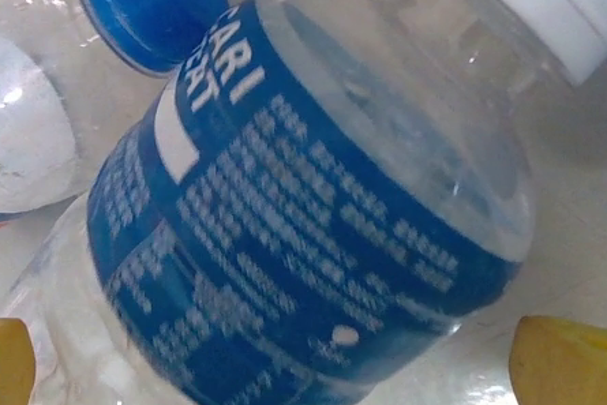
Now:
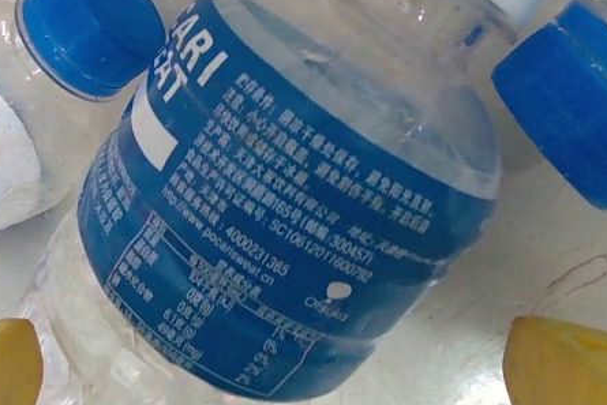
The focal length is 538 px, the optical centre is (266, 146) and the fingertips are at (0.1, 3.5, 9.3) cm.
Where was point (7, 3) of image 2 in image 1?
out of view
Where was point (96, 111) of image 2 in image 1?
[149, 87]
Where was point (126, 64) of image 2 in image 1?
[190, 38]
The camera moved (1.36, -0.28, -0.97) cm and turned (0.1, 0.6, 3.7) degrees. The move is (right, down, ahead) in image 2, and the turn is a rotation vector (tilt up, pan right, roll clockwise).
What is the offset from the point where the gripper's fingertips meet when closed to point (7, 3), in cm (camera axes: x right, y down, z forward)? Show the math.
Match in image 1: out of view, so can't triangulate
Depth ≈ 13.1 cm
Right of the camera = (x − centre x) × depth ÷ focal length = (7 − 266) × 13.1 ÷ 538 = -6.3 cm
Down from the camera = (y − centre y) × depth ÷ focal length = (3 − 146) × 13.1 ÷ 538 = -3.5 cm
Offset = (right, down, depth) − fingertips = (-6.3, -3.5, 13.1) − (0.1, 3.5, 9.3) = (-6.4, -7.0, 3.8) cm
If I closed now, would that point be between the fingertips? no
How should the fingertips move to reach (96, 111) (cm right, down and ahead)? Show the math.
Match in image 1: (149, 87)
Lens distortion: small
With the camera's turn undone = (149, 87) rotated by (-0.1, -0.6, -3.7) degrees = (140, 96)
Shift in x = 140 − 96 = 44 px
Pixels from centre = 140 − 266 = -126 px
Depth = (focal length × move right − pixels from centre × move ahead) ÷ shift = (538 × 1.36 − (-126) × (-0.97)) ÷ 44 = (731.68 − 122.22) ÷ 44 = 609.46 ÷ 44 = 13.9 cm
Right of the camera = (x − centre x) × depth ÷ focal length = (96 − 266) × 13.9 ÷ 538 = -4.4 cm
Down from the camera = (y − centre y) × depth ÷ focal length = (111 − 146) × 13.9 ÷ 538 = -0.9 cm
Offset = (right, down, depth) − fingertips = (-4.4, -0.9, 13.9) − (0.1, 3.5, 9.3) = (-4.5, -4.4, 4.6) cm
If I closed now, would that point be between the fingertips? no
